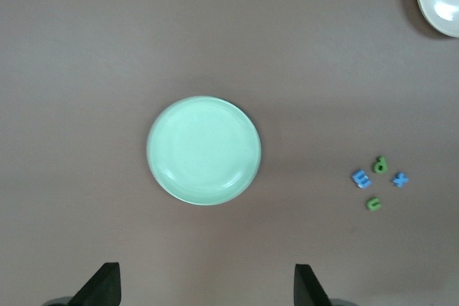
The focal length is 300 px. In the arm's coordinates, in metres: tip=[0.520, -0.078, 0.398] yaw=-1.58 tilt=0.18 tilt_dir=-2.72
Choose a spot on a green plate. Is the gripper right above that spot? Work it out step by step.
Green plate: at (203, 149)
Where the gripper would land: (203, 149)
Error right in the picture ≈ 0.001 m
Error up in the picture ≈ -0.002 m
Picture right, in the arm's axes = (cos(yaw), sin(yaw)) = (cos(-1.58), sin(-1.58)) = (-0.009, -1.000)
Picture up, in the arm's axes = (-sin(yaw), cos(yaw)) = (1.000, -0.009)
Move = error right × picture right + error up × picture up = 0.001 × (-0.009, -1.000) + (-0.002) × (1.000, -0.009) = (-0.002, -0.001) m
Goal = tip + move = (0.520, -0.078) + (-0.002, -0.001) = (0.518, -0.079) m
Length of the move = √((-0.002)² + (-0.001)²) = 0.002 m
Lined up (within 0.02 m)? 0.002 < 0.02, so yes
